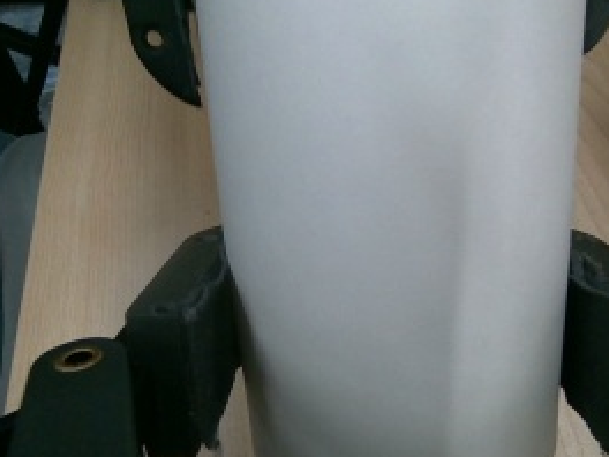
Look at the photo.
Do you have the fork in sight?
No.
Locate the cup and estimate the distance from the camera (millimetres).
(x=395, y=222), 63 millimetres
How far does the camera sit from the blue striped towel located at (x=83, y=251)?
No blue striped towel in view.
